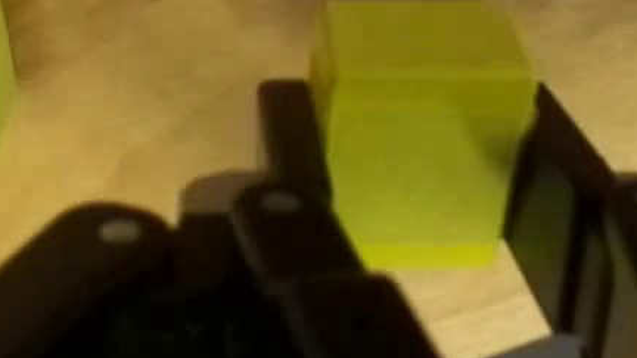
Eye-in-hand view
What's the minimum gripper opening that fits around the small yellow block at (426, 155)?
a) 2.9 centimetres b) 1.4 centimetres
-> a)
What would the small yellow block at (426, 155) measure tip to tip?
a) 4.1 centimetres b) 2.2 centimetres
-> a)
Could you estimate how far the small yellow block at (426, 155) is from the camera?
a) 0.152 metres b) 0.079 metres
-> a)
